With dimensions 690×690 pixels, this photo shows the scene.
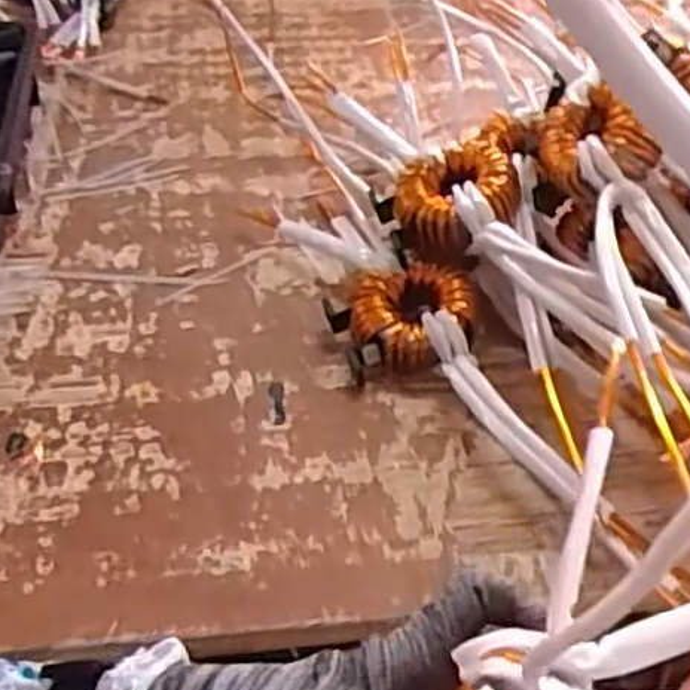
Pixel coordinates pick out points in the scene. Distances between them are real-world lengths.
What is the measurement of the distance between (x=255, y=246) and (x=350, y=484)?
212 mm

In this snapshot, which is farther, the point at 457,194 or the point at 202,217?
the point at 202,217

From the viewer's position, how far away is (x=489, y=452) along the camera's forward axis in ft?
1.863

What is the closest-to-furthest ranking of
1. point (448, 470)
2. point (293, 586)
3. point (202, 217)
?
point (293, 586)
point (448, 470)
point (202, 217)

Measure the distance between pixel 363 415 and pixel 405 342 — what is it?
52 millimetres

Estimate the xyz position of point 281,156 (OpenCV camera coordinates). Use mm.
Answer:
(-50, -151, 767)

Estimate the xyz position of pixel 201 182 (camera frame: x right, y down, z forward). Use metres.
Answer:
(-0.110, -0.125, 0.737)

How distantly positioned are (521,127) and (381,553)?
319 mm

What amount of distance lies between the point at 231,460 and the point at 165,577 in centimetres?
8.1

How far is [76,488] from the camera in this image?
541mm

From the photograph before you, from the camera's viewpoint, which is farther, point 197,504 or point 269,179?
point 269,179

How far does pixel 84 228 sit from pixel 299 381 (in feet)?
0.698

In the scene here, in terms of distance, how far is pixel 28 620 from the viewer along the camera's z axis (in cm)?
48.7

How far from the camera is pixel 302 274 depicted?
0.670 meters

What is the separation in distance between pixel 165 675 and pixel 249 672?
0.033 metres

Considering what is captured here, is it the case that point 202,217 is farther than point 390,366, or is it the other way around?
point 202,217

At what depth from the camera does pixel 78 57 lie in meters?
0.826

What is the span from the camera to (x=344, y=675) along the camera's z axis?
1.131ft

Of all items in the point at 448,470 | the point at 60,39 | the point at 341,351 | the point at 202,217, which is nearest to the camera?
the point at 448,470

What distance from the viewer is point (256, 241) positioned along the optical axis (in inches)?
26.92

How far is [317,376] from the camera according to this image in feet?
2.003

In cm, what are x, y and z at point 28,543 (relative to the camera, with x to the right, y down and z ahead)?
(-16.5, 10.3, 51.3)

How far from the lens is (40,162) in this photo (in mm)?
731
